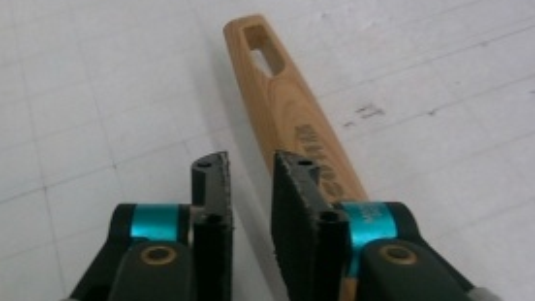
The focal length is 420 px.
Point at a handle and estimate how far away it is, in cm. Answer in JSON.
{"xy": [291, 127], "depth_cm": 11.9}
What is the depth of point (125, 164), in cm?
14.0
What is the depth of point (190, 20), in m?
0.170
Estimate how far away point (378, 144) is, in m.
0.139
